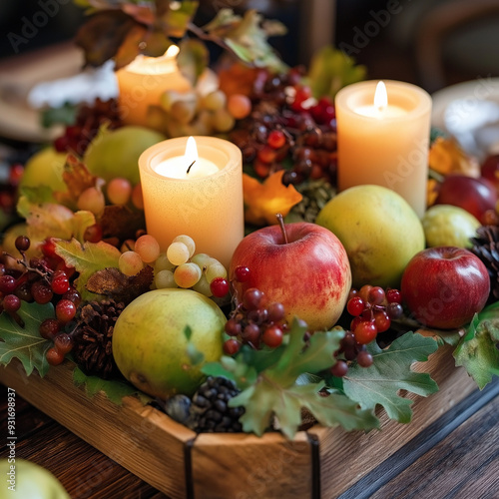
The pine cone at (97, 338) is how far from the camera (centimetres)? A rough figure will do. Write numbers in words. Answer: Seventy centimetres
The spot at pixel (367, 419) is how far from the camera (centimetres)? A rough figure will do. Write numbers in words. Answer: Sixty-four centimetres
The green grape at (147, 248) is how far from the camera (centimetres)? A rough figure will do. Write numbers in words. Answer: Seventy-three centimetres
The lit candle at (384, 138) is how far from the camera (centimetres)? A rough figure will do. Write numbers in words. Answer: Eighty centimetres
